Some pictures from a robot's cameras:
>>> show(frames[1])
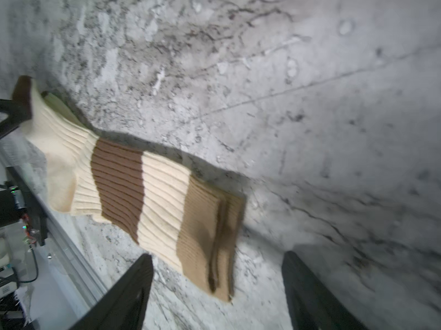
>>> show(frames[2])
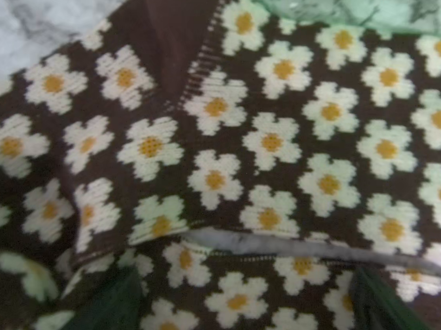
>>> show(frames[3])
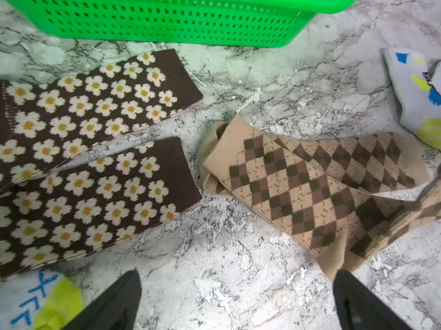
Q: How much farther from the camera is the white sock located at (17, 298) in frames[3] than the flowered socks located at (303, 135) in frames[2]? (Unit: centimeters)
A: 6.2 centimeters
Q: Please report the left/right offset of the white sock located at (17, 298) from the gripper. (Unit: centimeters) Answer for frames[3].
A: 16.0 centimeters to the left
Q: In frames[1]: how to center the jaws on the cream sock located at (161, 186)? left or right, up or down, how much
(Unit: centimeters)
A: 4.0 centimeters to the left / 1.7 centimeters up
